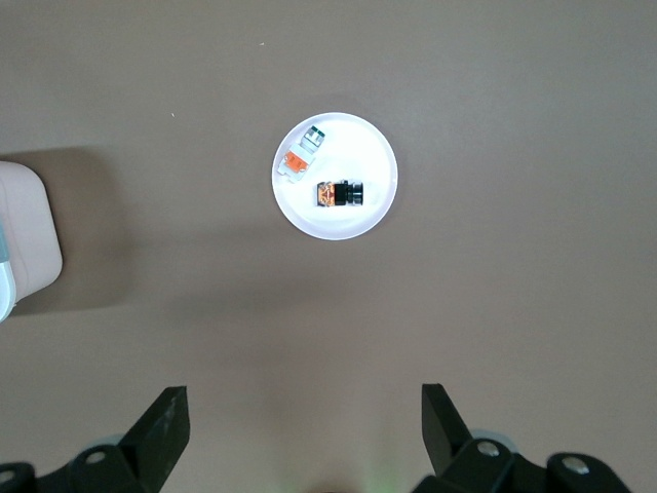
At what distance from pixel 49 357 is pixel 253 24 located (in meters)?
0.64

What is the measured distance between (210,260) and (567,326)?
0.58 meters

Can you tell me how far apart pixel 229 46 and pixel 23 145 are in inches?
13.92

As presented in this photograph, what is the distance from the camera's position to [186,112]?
1.919 ft

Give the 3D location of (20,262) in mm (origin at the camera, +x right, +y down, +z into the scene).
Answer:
(-410, 19, 518)

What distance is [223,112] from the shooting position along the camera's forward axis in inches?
22.96

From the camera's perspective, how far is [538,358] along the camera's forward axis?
0.64 m

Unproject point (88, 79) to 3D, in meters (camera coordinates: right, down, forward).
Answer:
(-0.357, -0.249, 0.580)

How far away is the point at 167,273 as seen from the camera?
636 mm

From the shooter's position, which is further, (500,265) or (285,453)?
(285,453)

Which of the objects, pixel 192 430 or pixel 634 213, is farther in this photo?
pixel 192 430

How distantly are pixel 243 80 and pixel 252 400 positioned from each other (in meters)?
0.51

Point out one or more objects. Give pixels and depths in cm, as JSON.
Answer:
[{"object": "orange switch", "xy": [339, 191], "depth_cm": 57.8}, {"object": "small pale pink plate", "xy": [349, 220], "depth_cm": 60.4}]

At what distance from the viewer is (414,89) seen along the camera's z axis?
0.57 metres

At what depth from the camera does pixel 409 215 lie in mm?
604

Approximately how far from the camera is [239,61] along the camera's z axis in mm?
568

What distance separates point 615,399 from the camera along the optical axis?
65.3cm

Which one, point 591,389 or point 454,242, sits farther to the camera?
point 591,389
